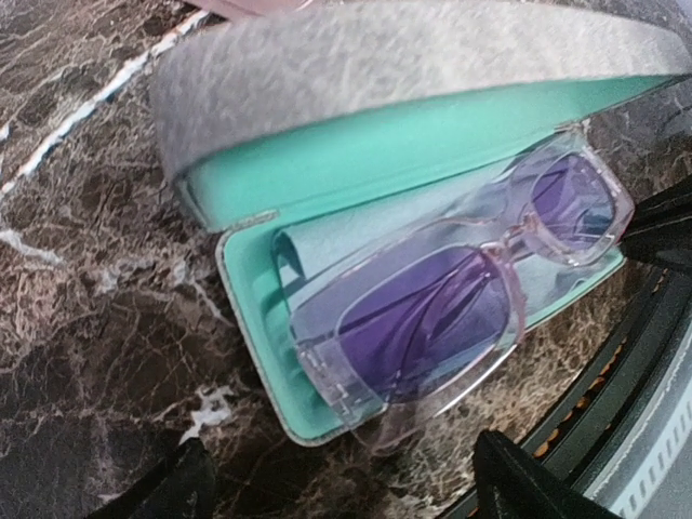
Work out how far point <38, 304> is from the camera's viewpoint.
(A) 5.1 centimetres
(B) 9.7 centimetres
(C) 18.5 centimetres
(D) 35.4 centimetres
B

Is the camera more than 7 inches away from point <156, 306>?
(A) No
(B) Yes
A

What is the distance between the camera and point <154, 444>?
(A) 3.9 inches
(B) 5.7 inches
A

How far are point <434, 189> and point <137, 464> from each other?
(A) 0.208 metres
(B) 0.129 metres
B

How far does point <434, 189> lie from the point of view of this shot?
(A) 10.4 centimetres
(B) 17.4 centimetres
A

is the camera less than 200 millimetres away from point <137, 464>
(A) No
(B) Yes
B

